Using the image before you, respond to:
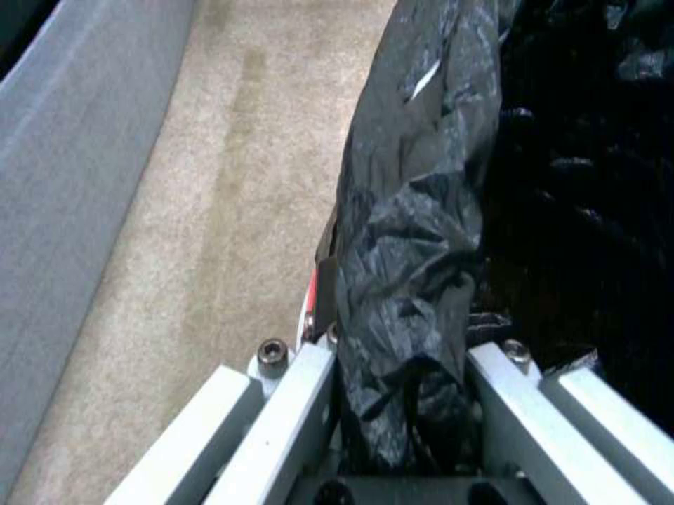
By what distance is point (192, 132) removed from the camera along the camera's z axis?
0.585 metres

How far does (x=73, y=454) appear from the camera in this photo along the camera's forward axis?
368 mm

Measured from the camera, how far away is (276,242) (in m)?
0.486

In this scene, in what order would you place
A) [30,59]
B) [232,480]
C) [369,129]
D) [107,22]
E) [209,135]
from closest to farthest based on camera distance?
[232,480] < [369,129] < [30,59] < [107,22] < [209,135]

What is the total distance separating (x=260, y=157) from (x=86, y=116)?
0.231 m

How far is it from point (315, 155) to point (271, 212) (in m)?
0.110

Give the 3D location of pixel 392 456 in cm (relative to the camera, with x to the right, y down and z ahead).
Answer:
(1.3, 3.5, 7.7)

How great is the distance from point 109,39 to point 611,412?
0.576 metres

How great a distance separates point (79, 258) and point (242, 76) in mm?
372

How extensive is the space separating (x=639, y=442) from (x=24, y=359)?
479mm

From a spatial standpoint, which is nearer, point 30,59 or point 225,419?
point 225,419

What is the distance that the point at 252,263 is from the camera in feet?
1.547

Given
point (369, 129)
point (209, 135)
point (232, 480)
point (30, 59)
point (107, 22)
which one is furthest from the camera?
point (209, 135)

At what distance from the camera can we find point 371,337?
0.079m

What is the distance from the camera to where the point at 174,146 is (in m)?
0.570

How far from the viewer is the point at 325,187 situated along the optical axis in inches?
20.87

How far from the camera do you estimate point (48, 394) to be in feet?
1.260

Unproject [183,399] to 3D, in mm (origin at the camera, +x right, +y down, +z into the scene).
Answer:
(-174, 128, 393)

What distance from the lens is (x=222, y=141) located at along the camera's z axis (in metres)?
0.574

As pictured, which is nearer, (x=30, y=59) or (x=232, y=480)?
(x=232, y=480)

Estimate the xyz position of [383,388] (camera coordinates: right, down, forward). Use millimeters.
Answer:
(11, 23, 76)

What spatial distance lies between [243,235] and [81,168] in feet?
0.662

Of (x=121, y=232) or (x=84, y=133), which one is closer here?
(x=84, y=133)
